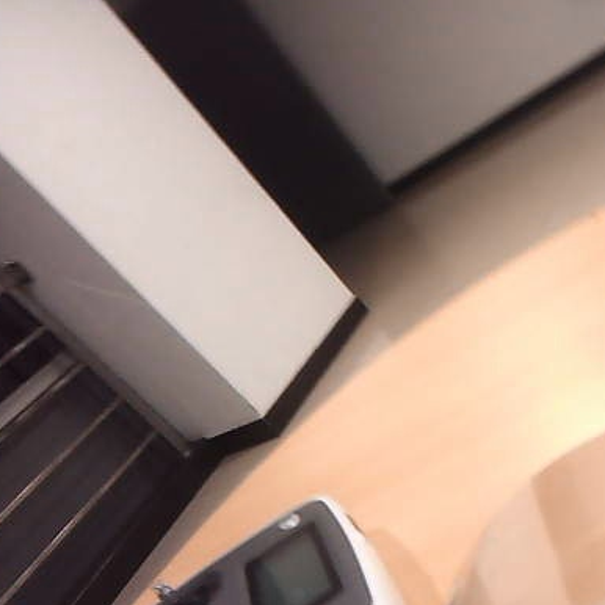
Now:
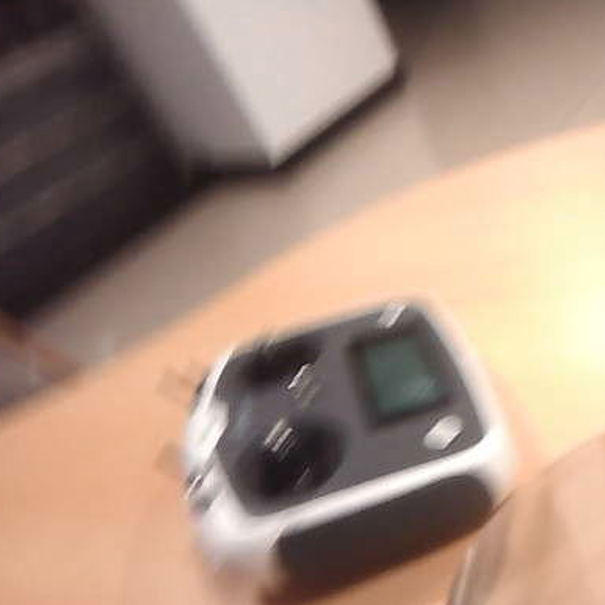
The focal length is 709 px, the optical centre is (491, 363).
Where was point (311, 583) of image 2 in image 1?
out of view
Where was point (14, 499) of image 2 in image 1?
out of view
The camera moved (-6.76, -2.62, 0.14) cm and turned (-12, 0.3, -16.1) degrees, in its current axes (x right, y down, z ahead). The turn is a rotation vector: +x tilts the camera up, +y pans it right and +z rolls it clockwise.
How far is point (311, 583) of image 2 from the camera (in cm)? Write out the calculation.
Match in image 1: out of view, so can't triangulate
Depth by eye ≈ 35.3 cm
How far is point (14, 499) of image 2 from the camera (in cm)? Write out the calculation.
Match in image 1: out of view, so can't triangulate
Depth by eye ≈ 52.0 cm
